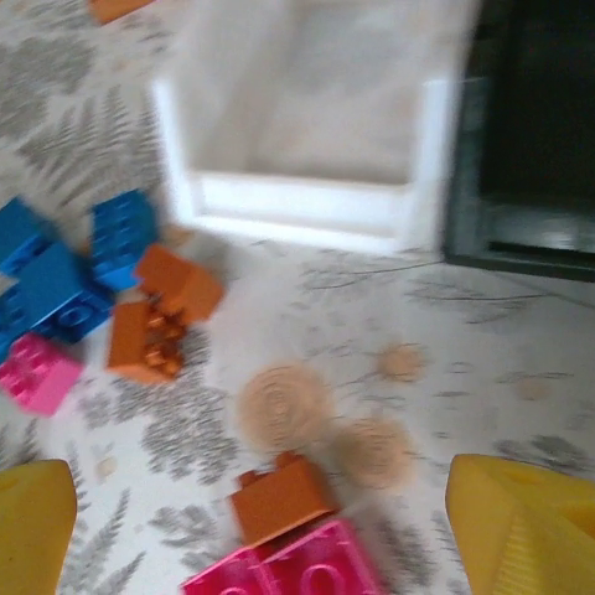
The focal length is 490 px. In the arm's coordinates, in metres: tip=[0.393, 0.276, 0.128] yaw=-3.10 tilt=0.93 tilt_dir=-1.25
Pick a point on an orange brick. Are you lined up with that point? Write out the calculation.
Orange brick: at (280, 498)
Where the gripper would land if lowered vertically: (359, 503)
Error right in the image ≈ -0.022 m
Error up in the image ≈ 0.001 m
Image right, in the arm's axes = (cos(yaw), sin(yaw)) = (cos(-3.10), sin(-3.10)) = (-0.999, -0.042)
Image up, in the arm's axes = (-sin(yaw), cos(yaw)) = (0.042, -0.999)
Move = error right × image right + error up × image up = -0.022 × (-0.999, -0.042) + 0.001 × (0.042, -0.999) = (0.022, 0.000) m
Goal = tip + move = (0.393, 0.276) + (0.022, 0.000) = (0.415, 0.276) m
Length of the move = √(0.022² + 0.000²) = 0.022 m
Lined up (within 0.02 m)? 0.022 ≥ 0.02, so no
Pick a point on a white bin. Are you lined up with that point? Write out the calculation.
White bin: at (300, 198)
Where the gripper would land if lowered vertically: (359, 503)
Error right in the image ≈ -0.004 m
Error up in the image ≈ 0.114 m
Image right, in the arm's axes = (cos(yaw), sin(yaw)) = (cos(-3.10), sin(-3.10)) = (-0.999, -0.042)
Image up, in the arm's axes = (-sin(yaw), cos(yaw)) = (0.042, -0.999)
Move = error right × image right + error up × image up = -0.004 × (-0.999, -0.042) + 0.114 × (0.042, -0.999) = (0.009, -0.114) m
Goal = tip + move = (0.393, 0.276) + (0.009, -0.114) = (0.402, 0.162) m
Length of the move = √(0.009² + (-0.114)²) = 0.114 m
Lined up (within 0.02 m)? 0.114 ≥ 0.02, so no
